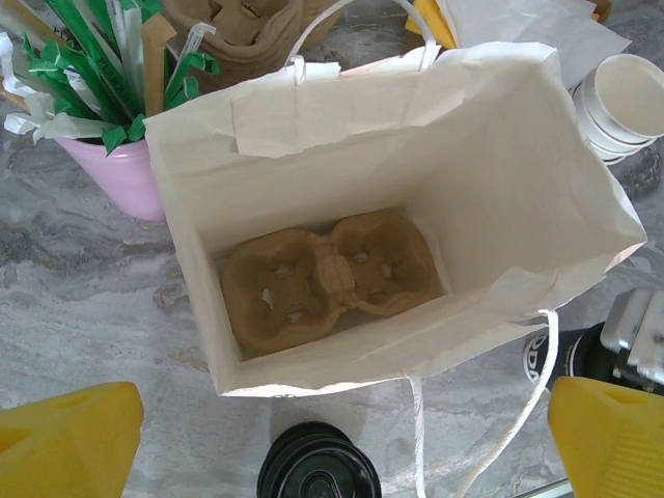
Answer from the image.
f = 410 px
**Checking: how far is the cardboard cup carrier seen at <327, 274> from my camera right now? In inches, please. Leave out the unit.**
14.6

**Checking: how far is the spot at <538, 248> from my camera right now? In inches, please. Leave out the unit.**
10.1

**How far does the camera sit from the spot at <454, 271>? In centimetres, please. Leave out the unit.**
38.4

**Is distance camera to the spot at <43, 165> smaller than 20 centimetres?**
No

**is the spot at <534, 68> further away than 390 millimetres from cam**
No

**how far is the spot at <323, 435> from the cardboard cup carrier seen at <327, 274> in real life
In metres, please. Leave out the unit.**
0.136

